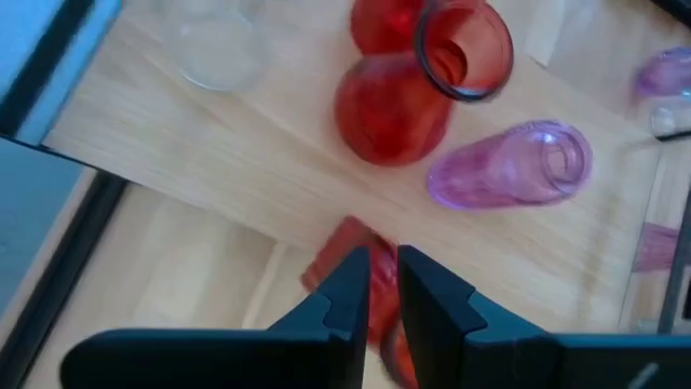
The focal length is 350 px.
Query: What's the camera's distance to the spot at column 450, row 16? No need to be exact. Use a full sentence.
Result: From where the picture was taken, the spot at column 450, row 16 is about 13 cm away.
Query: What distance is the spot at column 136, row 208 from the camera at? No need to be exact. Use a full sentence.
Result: The camera sees the spot at column 136, row 208 at a depth of 32 cm.
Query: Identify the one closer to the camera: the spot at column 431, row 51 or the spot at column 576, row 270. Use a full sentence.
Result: Checking the spot at column 431, row 51 against the spot at column 576, row 270, the one with less depth is the spot at column 431, row 51.
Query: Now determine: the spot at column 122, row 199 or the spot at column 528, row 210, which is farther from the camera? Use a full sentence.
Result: Between the spot at column 122, row 199 and the spot at column 528, row 210, the object deeper in the scene is the spot at column 122, row 199.
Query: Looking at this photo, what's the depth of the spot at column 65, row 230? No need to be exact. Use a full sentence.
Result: The estimated depth of the spot at column 65, row 230 from the camera is 30 cm.
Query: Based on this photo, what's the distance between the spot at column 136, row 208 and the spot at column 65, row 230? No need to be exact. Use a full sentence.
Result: From the spot at column 136, row 208 to the spot at column 65, row 230 it is 6 cm.
